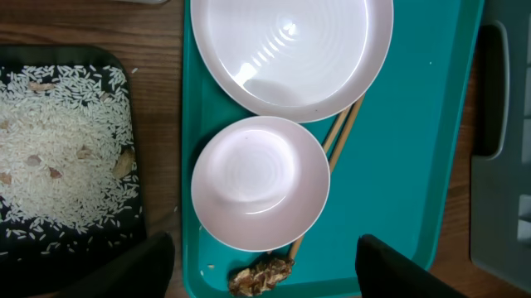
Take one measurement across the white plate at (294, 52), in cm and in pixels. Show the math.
True size ≈ 16.8 cm
Opposite edges: (204, 61), (382, 61)
Size in pixels = 382 - 204 = 178 px
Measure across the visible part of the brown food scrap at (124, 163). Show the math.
True size ≈ 2.8 cm
Opposite edges: (118, 178), (131, 150)
Size in pixels = √((131 - 118)² + (178 - 150)²) = 31 px
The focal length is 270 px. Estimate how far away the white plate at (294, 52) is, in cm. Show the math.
Depth = focal length · true size / size in pixels = 270 · 16.8 / 178 = 25.5 cm
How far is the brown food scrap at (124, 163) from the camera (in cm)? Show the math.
Depth = focal length · true size / size in pixels = 270 · 2.8 / 31 = 24.4 cm
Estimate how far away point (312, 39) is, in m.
0.256
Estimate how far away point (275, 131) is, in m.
0.252
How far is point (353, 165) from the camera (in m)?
0.298
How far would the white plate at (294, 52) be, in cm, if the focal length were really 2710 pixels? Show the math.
Depth = focal length · true size / size in pixels = 2710 · 16.8 / 178 = 255.8 cm
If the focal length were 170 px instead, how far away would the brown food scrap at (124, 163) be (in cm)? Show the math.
Depth = focal length · true size / size in pixels = 170 · 2.8 / 31 = 15.4 cm
